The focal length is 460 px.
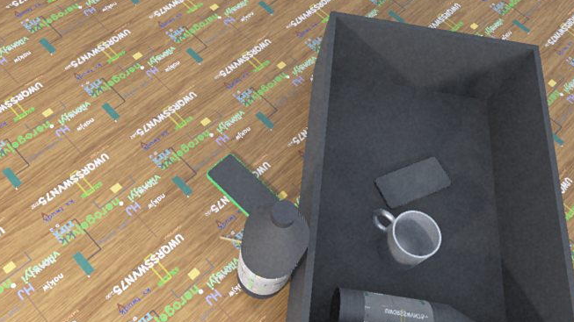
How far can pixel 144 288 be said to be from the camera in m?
0.768

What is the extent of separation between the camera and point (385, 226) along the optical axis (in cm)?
88.0

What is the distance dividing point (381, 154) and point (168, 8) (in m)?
0.585

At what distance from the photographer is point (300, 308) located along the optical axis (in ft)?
2.095

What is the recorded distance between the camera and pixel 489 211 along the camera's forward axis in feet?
3.038

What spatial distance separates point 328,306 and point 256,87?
476mm

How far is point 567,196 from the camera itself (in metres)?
0.969

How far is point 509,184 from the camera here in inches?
35.47

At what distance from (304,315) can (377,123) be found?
495 millimetres

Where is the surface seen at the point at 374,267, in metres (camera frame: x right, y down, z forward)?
(0.159, 0.194, 0.840)

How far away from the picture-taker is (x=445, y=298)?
831mm

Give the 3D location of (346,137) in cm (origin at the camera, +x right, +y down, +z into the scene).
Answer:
(12.2, -4.8, 96.0)

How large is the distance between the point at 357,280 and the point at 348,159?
24.5 centimetres

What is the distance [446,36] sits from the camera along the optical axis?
900 mm

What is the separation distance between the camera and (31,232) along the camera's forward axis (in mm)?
784

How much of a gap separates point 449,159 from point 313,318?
1.442ft

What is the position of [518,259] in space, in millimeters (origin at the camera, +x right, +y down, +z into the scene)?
(406, 174, 829)
